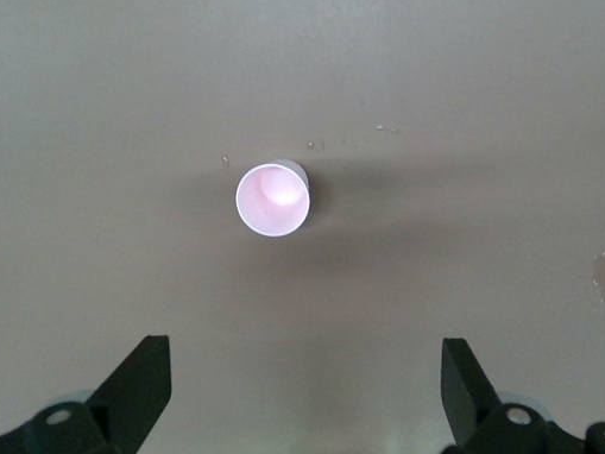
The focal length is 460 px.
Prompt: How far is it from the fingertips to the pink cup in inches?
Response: approximately 15.0 inches

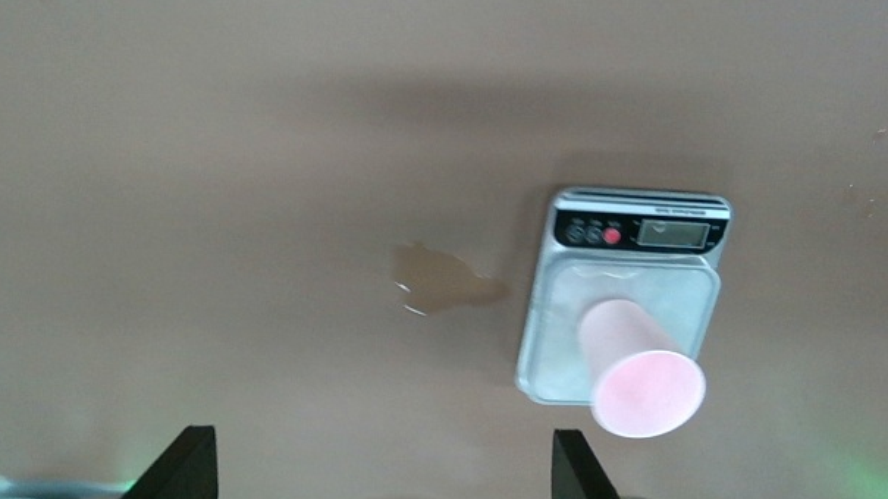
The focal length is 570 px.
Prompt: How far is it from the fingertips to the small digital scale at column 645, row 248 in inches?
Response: approximately 13.8 inches

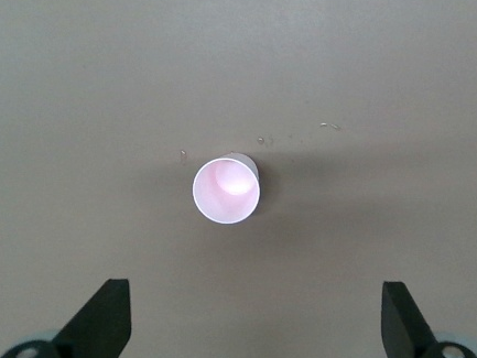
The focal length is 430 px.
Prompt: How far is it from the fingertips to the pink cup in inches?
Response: approximately 15.3 inches

